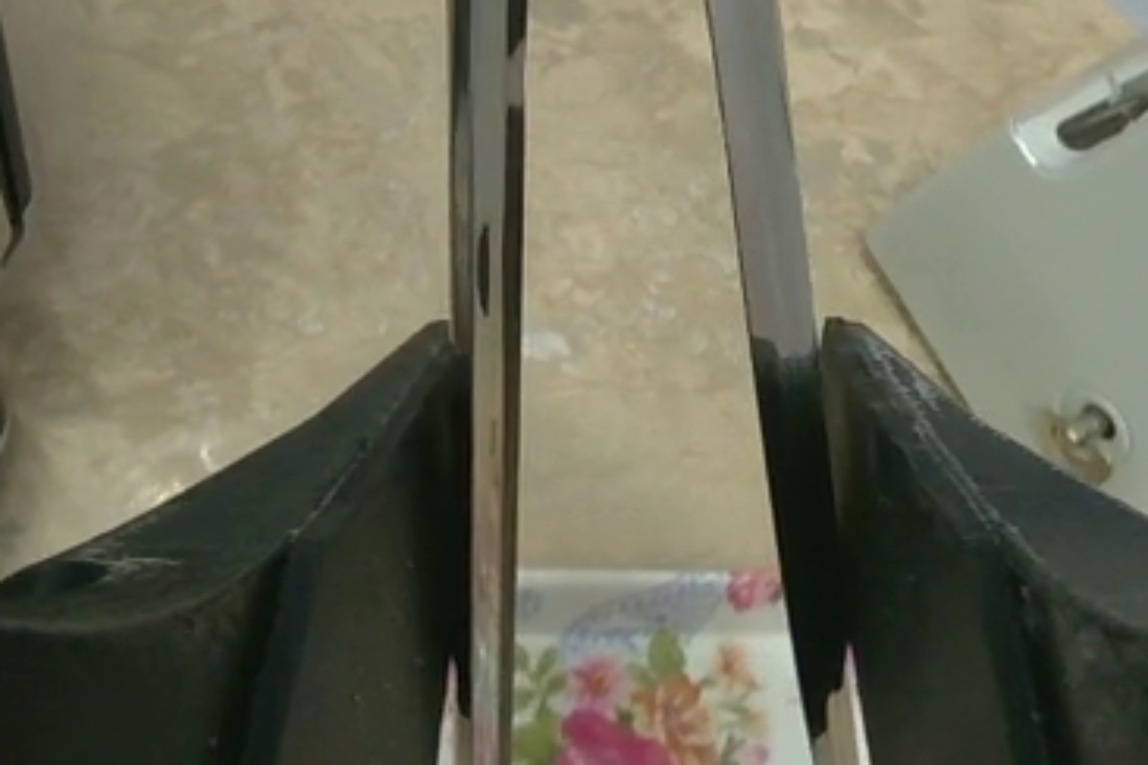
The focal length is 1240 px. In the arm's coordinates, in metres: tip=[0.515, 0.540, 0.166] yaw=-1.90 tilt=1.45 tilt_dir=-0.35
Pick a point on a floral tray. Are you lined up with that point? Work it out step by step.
Floral tray: pixel (660, 754)
Spot straight below the gripper: (554, 607)
Gap right in the image ≈ 0.024 m
Gap up in the image ≈ -0.026 m
Image right, in the arm's axes = (cos(yaw), sin(yaw)) = (cos(-1.90), sin(-1.90)) = (-0.323, -0.946)
Image up, in the arm's axes = (-sin(yaw), cos(yaw)) = (0.946, -0.323)
Move = gap right · image right + gap up · image up = 0.024 · (-0.323, -0.946) + (-0.026) · (0.946, -0.323) = (-0.032, -0.014) m
Goal = tip + move = (0.515, 0.540) + (-0.032, -0.014) = (0.483, 0.526) m
Distance to move = √((-0.032)² + (-0.014)²) = 0.035 m
Lined up (within 0.02 m)? 0.035 ≥ 0.02, so no
